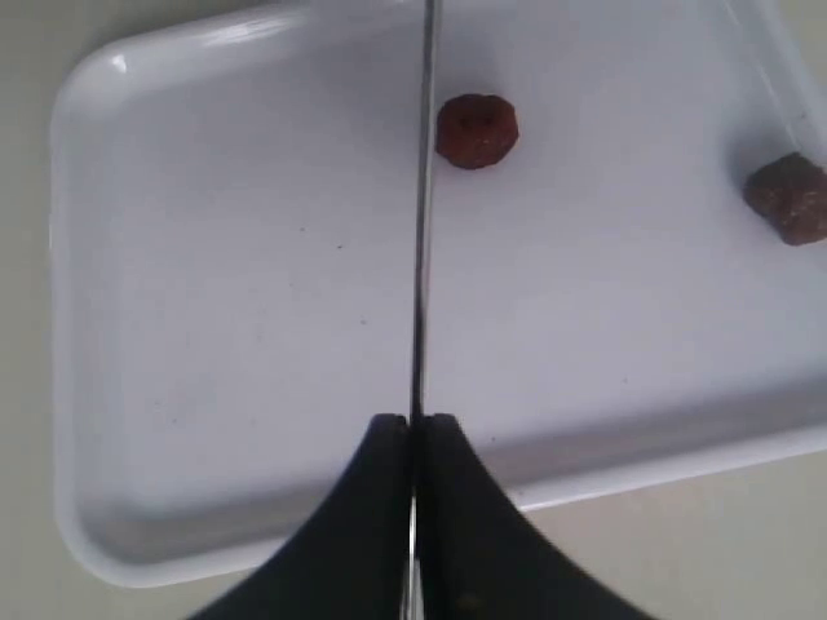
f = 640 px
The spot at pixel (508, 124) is 19 mm above the work surface.
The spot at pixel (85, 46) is 0 mm above the work surface.
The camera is 198 mm above the work surface.
